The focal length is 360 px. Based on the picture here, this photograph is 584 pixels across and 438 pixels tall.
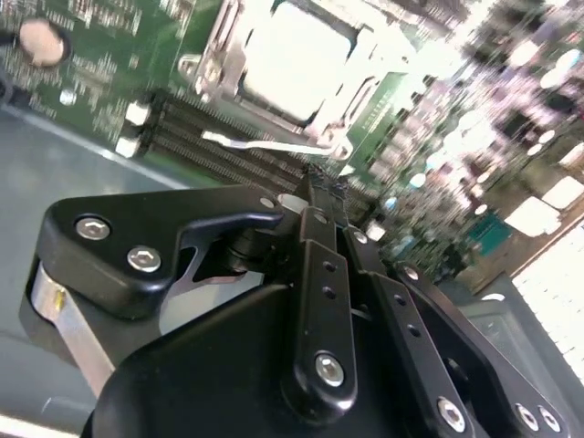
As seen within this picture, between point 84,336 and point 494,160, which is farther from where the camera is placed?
point 494,160

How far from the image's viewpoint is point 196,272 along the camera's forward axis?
100mm

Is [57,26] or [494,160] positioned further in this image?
[494,160]

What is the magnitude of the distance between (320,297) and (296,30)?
0.443ft

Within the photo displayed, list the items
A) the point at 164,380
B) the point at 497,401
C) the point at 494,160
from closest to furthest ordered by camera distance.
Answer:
1. the point at 164,380
2. the point at 497,401
3. the point at 494,160

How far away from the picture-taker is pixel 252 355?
2.63 inches

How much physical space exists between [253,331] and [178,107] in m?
0.16

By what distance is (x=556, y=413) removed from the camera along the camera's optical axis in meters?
0.08

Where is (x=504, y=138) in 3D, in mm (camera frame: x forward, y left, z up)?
(198, -118, 43)

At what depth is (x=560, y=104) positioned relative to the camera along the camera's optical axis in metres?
0.18

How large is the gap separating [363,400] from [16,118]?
218 millimetres

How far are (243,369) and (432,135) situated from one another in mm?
176

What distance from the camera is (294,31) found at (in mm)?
166

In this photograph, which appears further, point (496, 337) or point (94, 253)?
point (496, 337)

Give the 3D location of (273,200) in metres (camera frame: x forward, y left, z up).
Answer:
(0.116, 0.005, 0.005)

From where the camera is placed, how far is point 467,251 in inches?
9.39

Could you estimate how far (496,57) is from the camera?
16.6cm

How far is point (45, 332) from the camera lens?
0.08 metres

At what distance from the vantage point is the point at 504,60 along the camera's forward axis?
0.16 m

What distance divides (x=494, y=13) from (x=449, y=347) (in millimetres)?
153

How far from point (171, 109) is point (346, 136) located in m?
0.10

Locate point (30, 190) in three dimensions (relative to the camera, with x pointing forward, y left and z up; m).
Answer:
(0.178, 0.129, 0.013)

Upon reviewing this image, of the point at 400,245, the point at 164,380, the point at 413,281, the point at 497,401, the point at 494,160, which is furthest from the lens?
the point at 400,245
